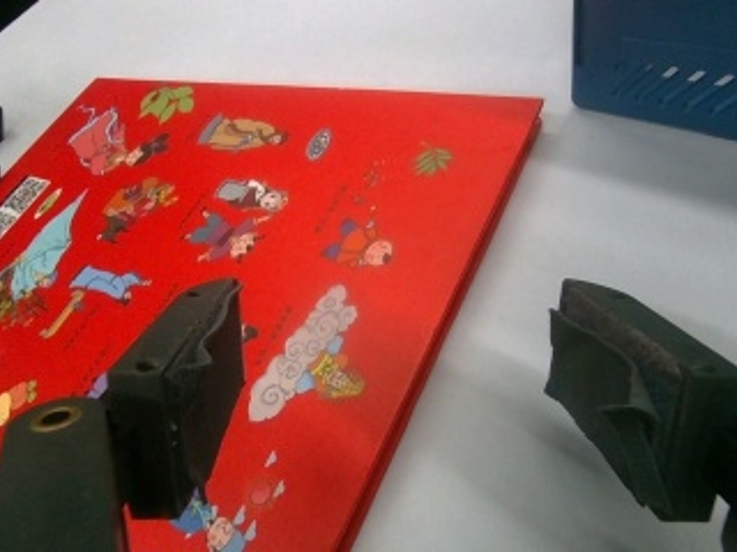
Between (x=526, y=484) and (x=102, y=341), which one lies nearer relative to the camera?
(x=526, y=484)

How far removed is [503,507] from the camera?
11.1 centimetres

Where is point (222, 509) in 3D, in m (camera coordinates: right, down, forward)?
(-0.038, 0.060, 0.127)

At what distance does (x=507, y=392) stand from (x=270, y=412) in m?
0.063

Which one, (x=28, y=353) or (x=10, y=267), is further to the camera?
(x=10, y=267)

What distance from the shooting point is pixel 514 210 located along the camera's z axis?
0.151m

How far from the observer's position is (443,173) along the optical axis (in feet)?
0.533

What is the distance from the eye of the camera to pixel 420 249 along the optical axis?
15.0 cm

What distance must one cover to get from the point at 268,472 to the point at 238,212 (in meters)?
0.096

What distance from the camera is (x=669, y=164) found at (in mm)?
143

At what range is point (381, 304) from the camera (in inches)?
5.67

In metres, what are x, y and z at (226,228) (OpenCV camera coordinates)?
(-0.052, -0.017, 0.182)

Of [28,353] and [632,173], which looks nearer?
[632,173]

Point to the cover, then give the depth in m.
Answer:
(213, 208), 0.190 m

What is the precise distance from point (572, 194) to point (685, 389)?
0.304 feet

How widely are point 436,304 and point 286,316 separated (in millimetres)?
46

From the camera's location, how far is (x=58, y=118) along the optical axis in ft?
0.905

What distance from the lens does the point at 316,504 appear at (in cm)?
12.0
